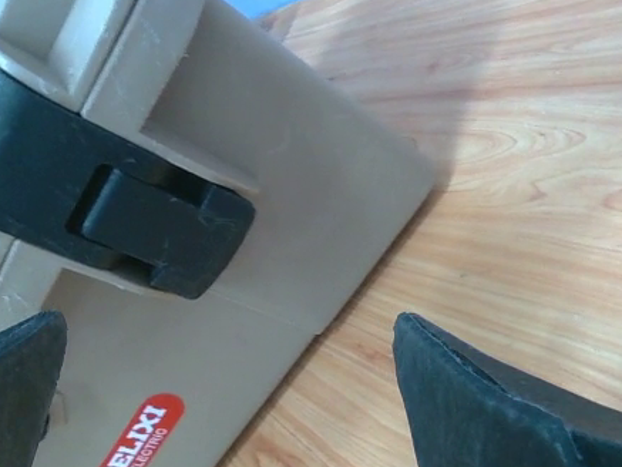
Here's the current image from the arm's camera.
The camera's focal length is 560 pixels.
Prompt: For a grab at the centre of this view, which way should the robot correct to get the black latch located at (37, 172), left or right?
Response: left

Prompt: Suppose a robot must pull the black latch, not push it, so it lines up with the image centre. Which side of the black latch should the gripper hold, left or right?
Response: right

